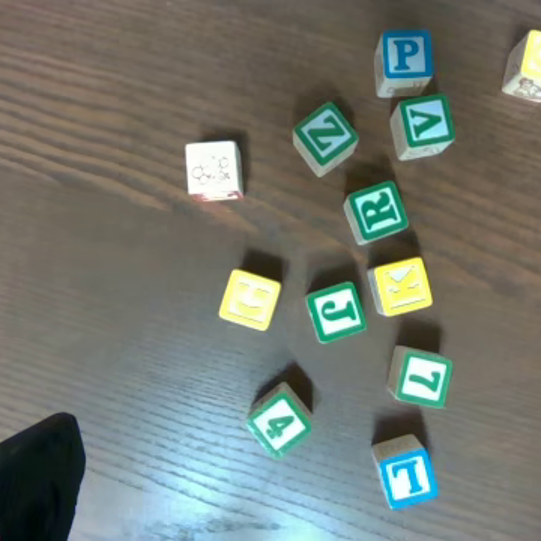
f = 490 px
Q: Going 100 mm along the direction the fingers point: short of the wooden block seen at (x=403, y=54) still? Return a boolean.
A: true
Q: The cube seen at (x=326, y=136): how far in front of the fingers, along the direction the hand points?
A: Approx. 0.228 m.
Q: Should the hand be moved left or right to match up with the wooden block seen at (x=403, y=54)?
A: From what I can see, right.
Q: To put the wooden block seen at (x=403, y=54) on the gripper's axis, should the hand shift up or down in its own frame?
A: It's up.
